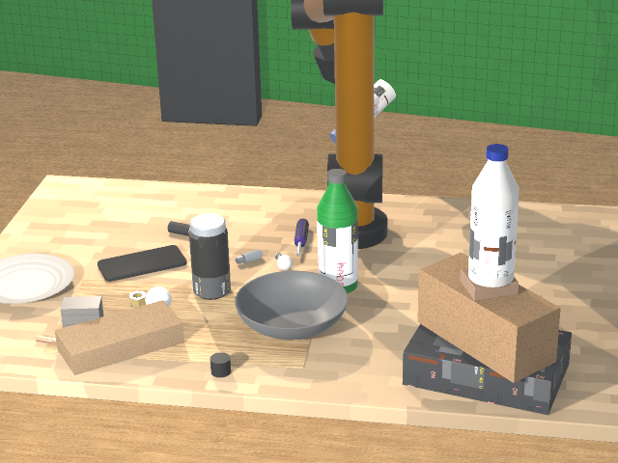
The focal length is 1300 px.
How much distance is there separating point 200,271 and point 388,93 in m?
0.700

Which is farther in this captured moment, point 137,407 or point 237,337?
point 137,407

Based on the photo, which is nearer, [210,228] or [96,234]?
[210,228]

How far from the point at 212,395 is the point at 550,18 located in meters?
3.077

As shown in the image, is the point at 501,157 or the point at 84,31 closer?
the point at 501,157

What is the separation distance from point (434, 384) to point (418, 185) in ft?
8.458

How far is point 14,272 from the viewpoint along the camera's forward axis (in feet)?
7.394

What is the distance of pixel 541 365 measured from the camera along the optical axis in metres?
1.858

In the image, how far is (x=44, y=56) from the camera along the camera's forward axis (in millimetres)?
5416

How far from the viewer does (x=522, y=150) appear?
15.387 feet

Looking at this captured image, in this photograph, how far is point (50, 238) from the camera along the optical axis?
93.30 inches

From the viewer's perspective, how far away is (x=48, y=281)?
222.6 cm

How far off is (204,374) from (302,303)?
0.241 m

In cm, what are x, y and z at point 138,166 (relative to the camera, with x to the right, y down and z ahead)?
(-60.9, -23.3, 464.4)

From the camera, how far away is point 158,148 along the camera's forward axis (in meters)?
4.780

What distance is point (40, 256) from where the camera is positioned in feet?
7.475

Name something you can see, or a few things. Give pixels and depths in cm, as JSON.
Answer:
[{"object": "box", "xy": [491, 323], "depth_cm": 183.5}, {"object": "plug", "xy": [249, 257], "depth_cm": 226.7}]

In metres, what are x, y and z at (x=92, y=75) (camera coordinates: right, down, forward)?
(-0.897, -0.646, 5.385)
